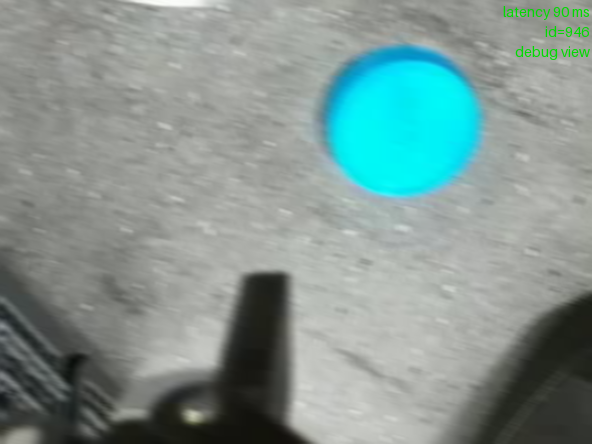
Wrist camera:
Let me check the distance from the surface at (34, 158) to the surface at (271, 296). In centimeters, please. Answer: ~35.8 cm
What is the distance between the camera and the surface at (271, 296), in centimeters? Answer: ~14.9 cm
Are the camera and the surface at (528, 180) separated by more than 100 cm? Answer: nope
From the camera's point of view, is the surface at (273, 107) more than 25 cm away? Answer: yep
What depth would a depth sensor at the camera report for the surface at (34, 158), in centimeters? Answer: ~48.4 cm
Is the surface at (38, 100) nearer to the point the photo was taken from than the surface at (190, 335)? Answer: yep
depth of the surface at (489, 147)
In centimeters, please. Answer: ~49.6 cm
